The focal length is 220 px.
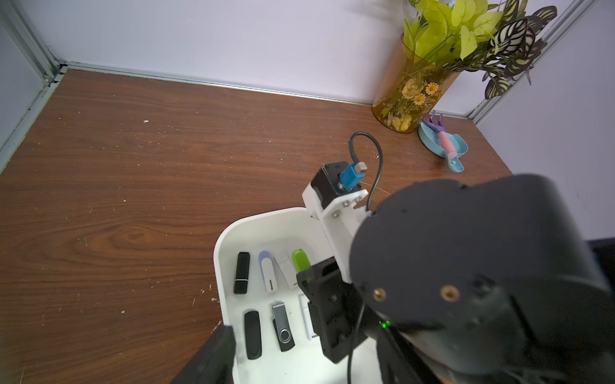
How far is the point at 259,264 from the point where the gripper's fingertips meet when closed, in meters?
0.24

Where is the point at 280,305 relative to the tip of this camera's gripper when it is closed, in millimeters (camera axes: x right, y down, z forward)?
(-37, 81, 201)

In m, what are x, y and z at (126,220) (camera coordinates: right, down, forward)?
(-0.266, 0.023, 0.314)

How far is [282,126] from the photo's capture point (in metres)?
0.50

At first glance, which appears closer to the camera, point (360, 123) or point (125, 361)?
point (125, 361)

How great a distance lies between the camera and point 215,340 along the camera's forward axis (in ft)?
0.27

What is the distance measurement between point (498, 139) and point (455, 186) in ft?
2.96

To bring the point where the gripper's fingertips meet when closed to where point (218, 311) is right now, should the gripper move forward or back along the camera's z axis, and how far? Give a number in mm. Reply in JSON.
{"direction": "forward", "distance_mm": 188}

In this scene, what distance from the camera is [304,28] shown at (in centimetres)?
48.1

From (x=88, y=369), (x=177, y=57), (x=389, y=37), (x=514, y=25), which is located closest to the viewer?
(x=88, y=369)

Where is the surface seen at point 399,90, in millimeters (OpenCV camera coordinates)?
(233, -268, 542)

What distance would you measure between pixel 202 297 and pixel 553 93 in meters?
0.97

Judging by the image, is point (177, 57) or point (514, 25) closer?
point (514, 25)

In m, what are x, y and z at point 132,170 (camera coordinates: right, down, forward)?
(-0.290, -0.053, 0.357)

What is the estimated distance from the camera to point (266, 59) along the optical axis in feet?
1.71

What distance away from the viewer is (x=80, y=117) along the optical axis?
0.39 metres

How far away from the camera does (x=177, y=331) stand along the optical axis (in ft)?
0.86

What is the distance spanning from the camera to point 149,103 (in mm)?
439

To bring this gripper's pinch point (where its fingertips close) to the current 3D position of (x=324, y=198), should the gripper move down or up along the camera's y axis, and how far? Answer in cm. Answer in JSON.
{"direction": "up", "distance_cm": 5.4}

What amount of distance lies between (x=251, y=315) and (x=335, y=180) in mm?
213

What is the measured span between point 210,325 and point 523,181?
1.049 feet

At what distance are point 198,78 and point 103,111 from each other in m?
0.20

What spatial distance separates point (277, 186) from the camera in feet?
1.34

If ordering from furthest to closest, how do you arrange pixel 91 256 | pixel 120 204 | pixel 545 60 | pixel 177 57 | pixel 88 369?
pixel 545 60 > pixel 177 57 > pixel 120 204 > pixel 91 256 > pixel 88 369

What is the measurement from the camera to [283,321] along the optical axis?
11.30 inches

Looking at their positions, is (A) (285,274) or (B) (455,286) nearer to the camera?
(B) (455,286)

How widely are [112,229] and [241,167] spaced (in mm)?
209
